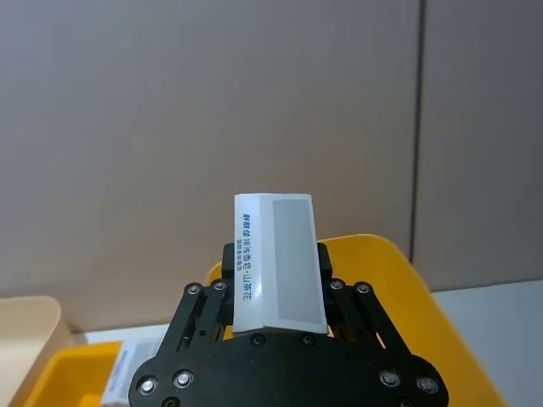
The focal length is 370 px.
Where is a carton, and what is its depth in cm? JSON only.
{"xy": [275, 258], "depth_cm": 14.8}
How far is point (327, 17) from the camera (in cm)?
31.1
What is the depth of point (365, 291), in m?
0.145
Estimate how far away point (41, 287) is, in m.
0.468
